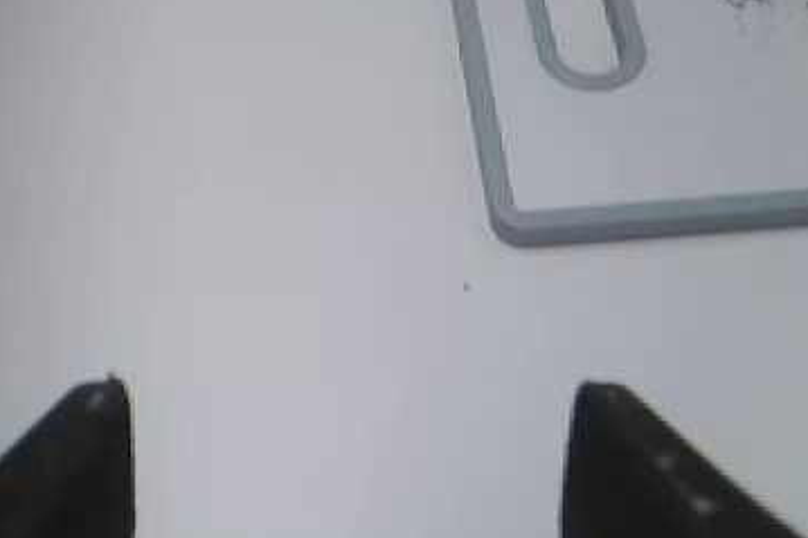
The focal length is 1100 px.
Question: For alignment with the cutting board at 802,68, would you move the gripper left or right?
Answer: Right, as far as I can tell.

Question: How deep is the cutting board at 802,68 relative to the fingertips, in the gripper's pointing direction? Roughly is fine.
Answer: Looks like 12in.

